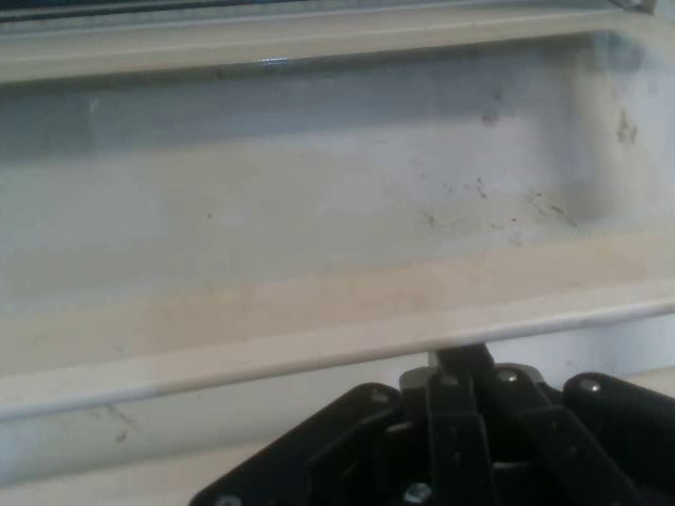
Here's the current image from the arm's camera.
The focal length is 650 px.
### At what distance from the camera does the surface at x=623, y=350 appear?
About 310 mm from the camera.

### From the camera, how far is the surface at x=643, y=57?
Its depth is about 412 mm.

### Find out if the surface at x=434, y=188 is farther than 150 mm from the camera
Write 1 for yes and 0 for no.
1

### The surface at x=56, y=113 is how far from the camera?
That's 356 mm.

### Checking: how far is the surface at x=272, y=215 from my camera right now?
Looks like 333 mm.

### In this picture, how far from the camera is the surface at x=228, y=183?
Roughly 342 mm.

### Where along the depth axis is the surface at x=356, y=18, counting from the camera?
I'd estimate 380 mm.

